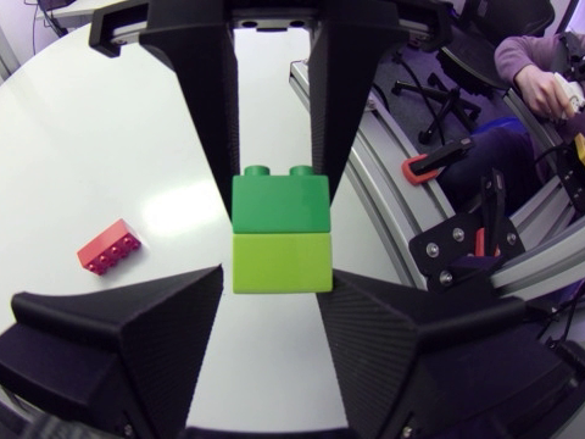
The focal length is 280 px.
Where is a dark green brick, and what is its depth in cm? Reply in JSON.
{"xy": [279, 203], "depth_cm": 8.9}
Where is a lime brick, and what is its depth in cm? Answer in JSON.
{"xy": [279, 265], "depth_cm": 8.7}
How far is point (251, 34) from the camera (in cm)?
45.6
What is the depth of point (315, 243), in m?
0.09
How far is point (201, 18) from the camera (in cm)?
7.7
